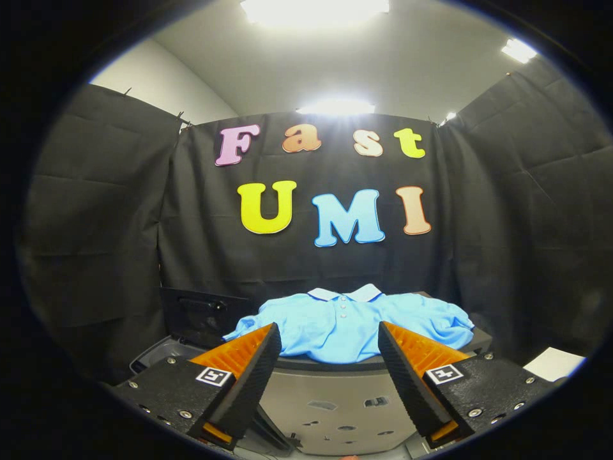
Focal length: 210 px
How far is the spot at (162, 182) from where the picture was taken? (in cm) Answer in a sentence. The spot at (162, 182) sits 101.3 cm from the camera.
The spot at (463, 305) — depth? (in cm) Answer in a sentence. Looking through the camera, the spot at (463, 305) is about 76.2 cm away.
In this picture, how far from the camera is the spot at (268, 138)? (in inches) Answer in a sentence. In camera coordinates, the spot at (268, 138) has a depth of 46.2 in.
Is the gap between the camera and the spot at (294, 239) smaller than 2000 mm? Yep.
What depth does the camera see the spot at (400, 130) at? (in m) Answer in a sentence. The camera is separated from the spot at (400, 130) by 1.119 m.
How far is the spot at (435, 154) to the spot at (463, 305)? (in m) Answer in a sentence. The 3D distance between the spot at (435, 154) and the spot at (463, 305) comes to 1.028 m.
